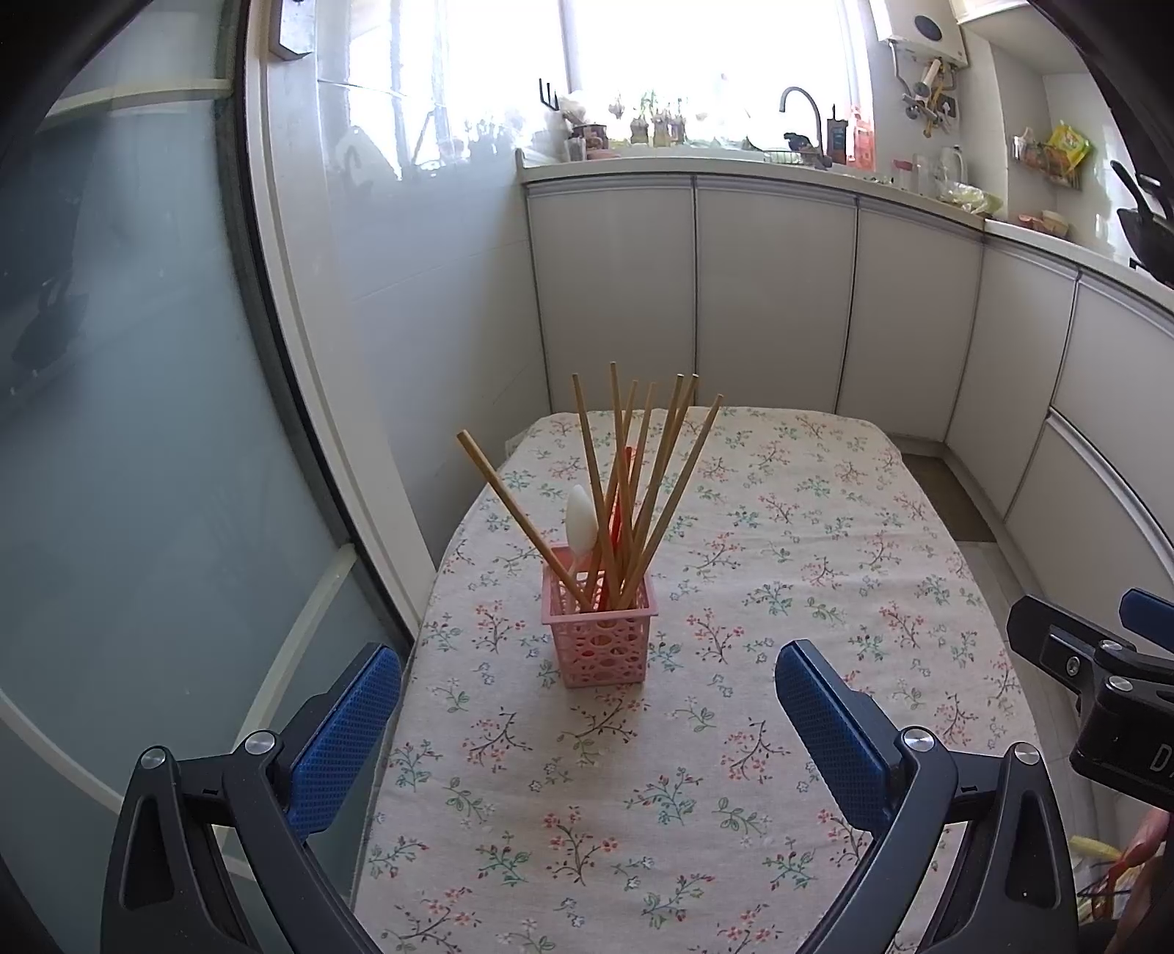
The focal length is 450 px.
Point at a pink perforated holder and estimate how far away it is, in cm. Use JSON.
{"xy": [601, 647], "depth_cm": 32.0}
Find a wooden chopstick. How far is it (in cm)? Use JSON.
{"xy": [467, 439], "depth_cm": 30.2}
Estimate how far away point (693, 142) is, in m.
1.136
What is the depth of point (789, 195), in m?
0.776
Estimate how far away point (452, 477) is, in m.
0.734
